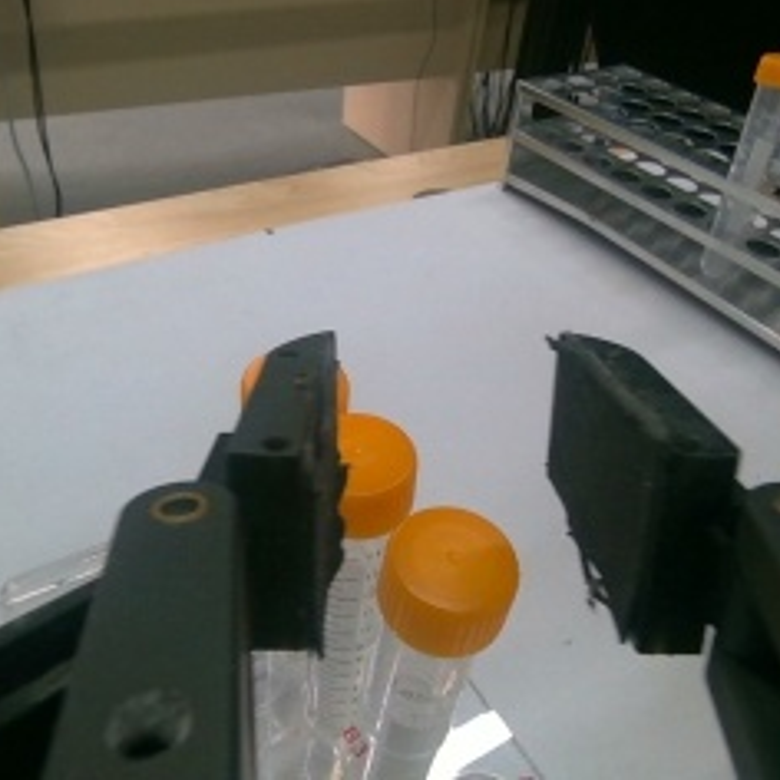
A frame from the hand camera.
### I'm wondering whether the orange cap at x=447, y=580 is less wide than 3.5 cm. Reply YES or NO.
YES

### Tell me the distance between the camera and the orange cap at x=447, y=580. Use cm. Number only.
10.7

